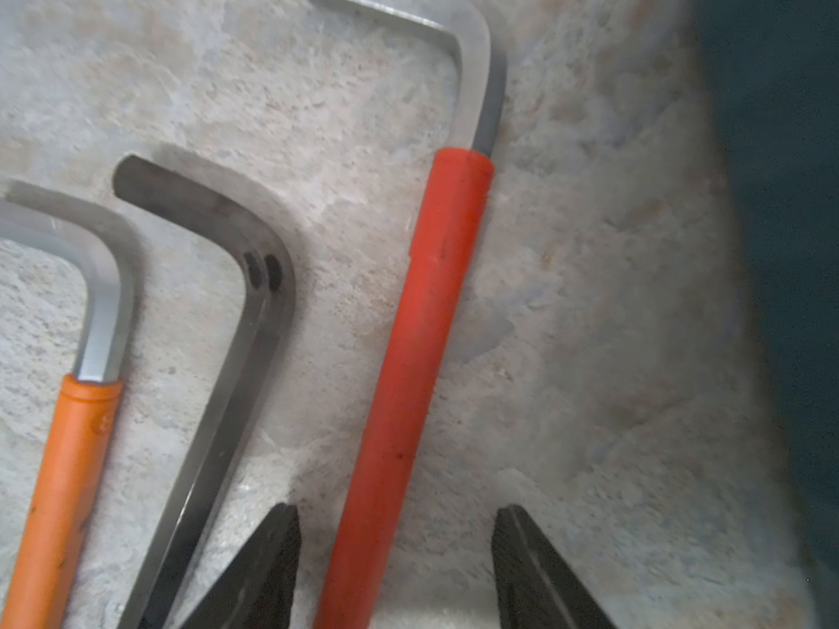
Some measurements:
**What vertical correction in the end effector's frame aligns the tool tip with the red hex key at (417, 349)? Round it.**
Shift 0.04m up.

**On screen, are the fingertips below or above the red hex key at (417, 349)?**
The fingertips appear below the red hex key at (417, 349) in the image.

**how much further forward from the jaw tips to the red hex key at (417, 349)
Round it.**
0.01m more.

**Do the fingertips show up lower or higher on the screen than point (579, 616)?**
In the picture, the fingertips appear higher than point (579, 616).

